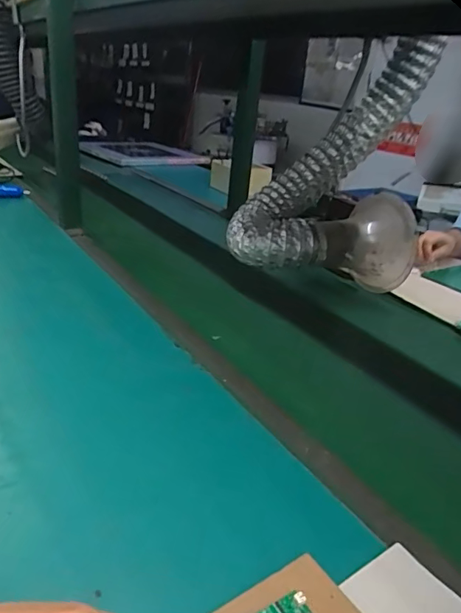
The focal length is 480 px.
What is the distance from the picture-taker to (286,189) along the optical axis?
0.82m

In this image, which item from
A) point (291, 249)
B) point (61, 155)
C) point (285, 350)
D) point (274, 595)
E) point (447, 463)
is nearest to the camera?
point (274, 595)

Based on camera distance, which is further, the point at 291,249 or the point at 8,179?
the point at 8,179

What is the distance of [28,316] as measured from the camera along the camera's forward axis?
711 mm

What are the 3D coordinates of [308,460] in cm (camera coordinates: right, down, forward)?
(7.6, 14.9, 46.2)

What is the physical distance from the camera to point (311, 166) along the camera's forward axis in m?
0.82

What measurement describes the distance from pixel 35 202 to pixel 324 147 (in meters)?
0.77

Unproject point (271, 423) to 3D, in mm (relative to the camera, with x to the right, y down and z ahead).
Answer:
(44, 125, 510)

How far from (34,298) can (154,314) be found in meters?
0.20

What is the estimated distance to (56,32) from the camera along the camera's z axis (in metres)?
0.94

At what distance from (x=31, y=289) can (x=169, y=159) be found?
134.1cm

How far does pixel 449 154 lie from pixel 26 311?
2.55m

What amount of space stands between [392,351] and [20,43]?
4.125 feet

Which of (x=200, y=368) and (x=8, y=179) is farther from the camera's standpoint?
(x=8, y=179)

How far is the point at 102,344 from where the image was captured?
2.162ft

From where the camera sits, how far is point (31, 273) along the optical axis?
2.677ft

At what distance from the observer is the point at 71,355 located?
25.03 inches

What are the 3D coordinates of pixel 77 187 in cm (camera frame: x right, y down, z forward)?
(-45.6, -35.6, 143.2)

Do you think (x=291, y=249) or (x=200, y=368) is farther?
(x=291, y=249)

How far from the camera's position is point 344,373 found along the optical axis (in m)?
0.62

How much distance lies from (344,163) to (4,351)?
0.61 m

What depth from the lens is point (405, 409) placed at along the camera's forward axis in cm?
56.1

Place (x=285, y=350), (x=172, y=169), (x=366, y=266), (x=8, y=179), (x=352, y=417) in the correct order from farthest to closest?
(x=172, y=169)
(x=8, y=179)
(x=366, y=266)
(x=285, y=350)
(x=352, y=417)
